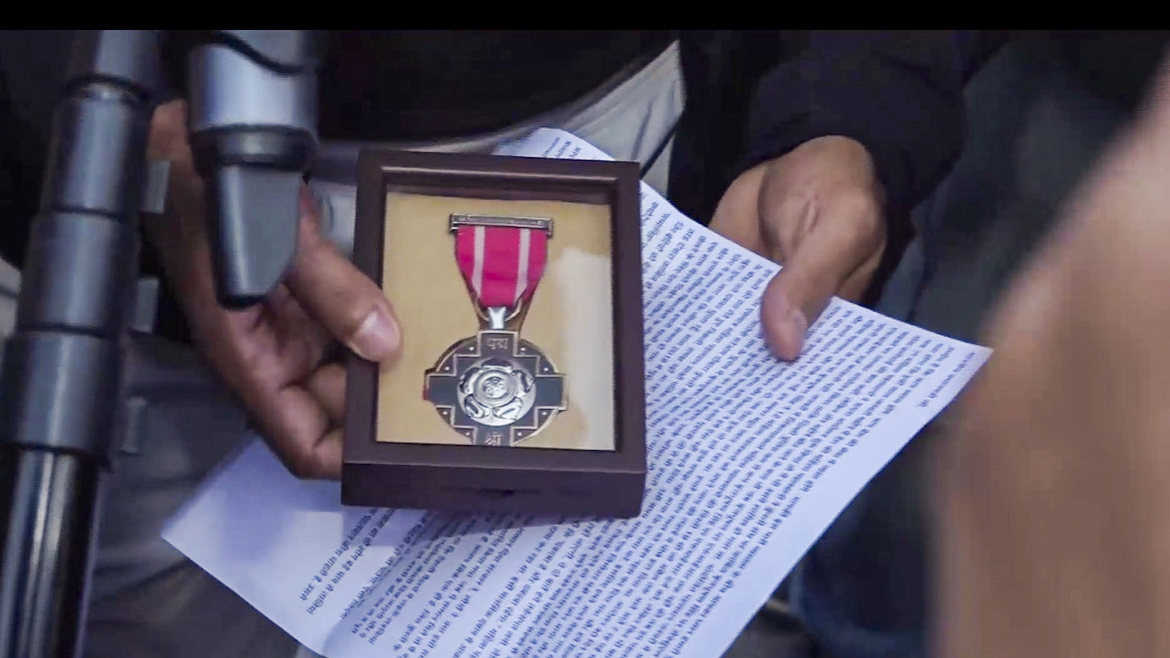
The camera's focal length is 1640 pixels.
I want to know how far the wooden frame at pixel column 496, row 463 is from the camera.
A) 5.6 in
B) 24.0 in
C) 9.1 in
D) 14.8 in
B
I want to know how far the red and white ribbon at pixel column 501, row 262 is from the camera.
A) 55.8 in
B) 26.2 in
B
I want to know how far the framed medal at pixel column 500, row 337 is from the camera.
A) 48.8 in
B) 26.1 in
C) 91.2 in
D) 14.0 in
B
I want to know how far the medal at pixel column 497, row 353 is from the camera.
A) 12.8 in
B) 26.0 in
B
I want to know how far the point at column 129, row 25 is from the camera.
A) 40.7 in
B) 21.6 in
B
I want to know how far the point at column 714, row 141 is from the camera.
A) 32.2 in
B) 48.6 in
A
